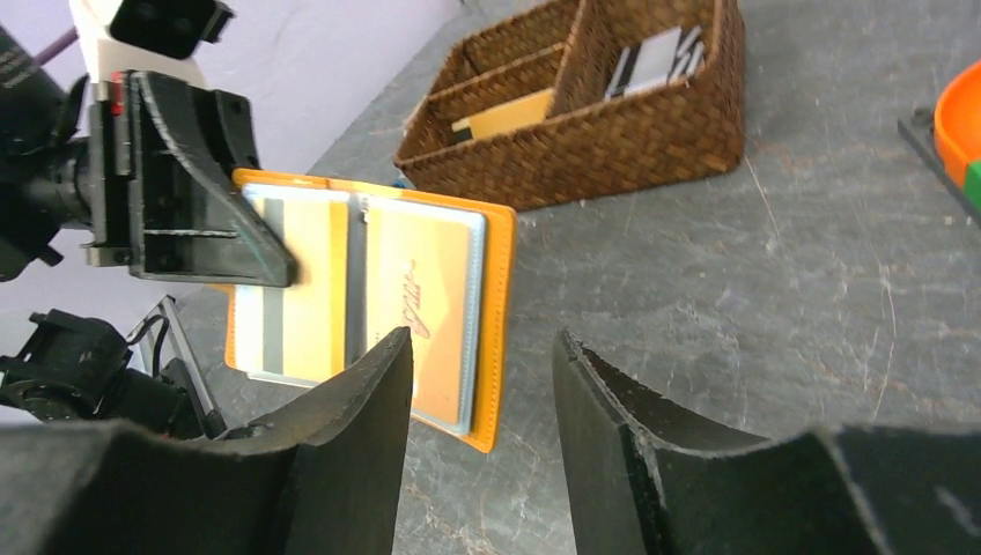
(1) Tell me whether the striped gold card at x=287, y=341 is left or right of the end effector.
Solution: Relative to the end effector, the striped gold card at x=287, y=341 falls on the left.
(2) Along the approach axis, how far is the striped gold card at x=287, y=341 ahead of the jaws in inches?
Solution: The approach-axis offset between the TCP and the striped gold card at x=287, y=341 is 1.8 inches.
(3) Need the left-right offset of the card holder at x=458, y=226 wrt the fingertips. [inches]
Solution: Lining my fingers up with the card holder at x=458, y=226 takes a sideways move of 0.4 inches left.
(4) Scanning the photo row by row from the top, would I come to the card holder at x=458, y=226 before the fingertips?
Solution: Yes.
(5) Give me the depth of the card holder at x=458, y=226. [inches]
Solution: The depth of the card holder at x=458, y=226 is 7.5 inches.
